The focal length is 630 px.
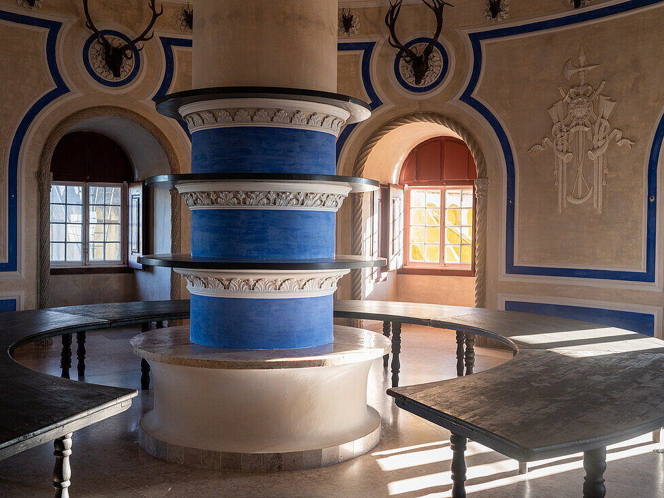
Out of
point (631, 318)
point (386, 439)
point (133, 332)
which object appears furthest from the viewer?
point (133, 332)

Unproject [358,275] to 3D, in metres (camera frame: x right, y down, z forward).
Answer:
(0.32, 0.32, 7.72)

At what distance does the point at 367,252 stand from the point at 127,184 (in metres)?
3.67

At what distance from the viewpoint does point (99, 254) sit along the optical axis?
887 cm

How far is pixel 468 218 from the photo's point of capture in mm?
8915

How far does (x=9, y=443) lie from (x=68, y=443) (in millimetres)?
352

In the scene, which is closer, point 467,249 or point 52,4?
point 52,4

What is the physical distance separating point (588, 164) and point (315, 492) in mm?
4599

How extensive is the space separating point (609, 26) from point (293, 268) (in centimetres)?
458

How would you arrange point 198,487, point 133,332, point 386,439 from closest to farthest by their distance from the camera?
point 198,487 → point 386,439 → point 133,332

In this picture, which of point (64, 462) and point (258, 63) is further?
point (258, 63)

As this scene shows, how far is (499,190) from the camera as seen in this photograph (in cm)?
694

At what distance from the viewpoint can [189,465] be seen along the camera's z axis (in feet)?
11.5

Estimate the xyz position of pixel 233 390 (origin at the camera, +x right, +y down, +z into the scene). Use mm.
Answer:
(-555, 795, 3496)

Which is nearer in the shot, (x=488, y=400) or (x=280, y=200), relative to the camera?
(x=488, y=400)

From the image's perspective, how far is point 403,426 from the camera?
4343mm

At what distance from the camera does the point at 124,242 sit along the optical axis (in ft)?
29.6

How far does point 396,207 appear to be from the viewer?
905 centimetres

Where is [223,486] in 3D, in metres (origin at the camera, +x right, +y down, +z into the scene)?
(-0.56, 1.23, 3.24)

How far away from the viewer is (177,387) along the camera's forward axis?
363cm

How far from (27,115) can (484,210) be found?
5.01m

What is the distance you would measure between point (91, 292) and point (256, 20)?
245 inches

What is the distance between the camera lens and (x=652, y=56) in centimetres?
587
